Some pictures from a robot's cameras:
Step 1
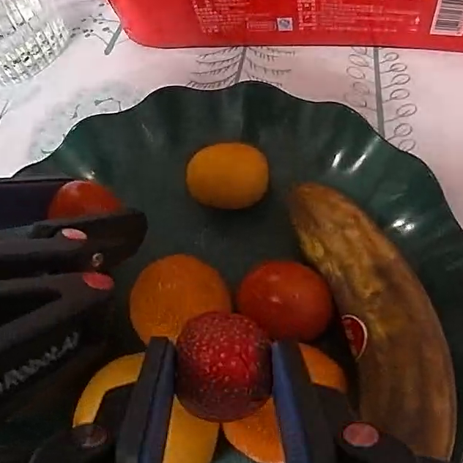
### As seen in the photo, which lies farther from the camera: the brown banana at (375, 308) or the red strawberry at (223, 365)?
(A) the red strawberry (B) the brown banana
(B)

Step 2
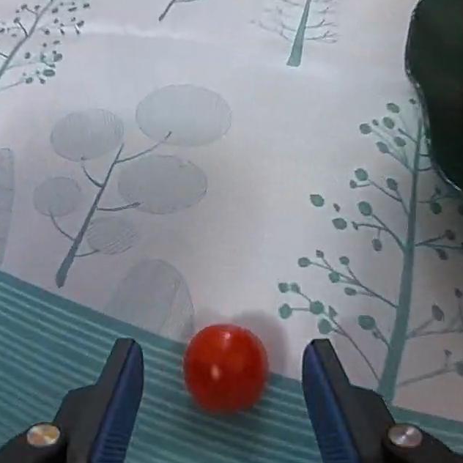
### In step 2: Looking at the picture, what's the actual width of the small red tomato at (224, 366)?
26 mm

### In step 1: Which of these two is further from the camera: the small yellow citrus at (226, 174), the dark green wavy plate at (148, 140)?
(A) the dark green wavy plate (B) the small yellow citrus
(A)

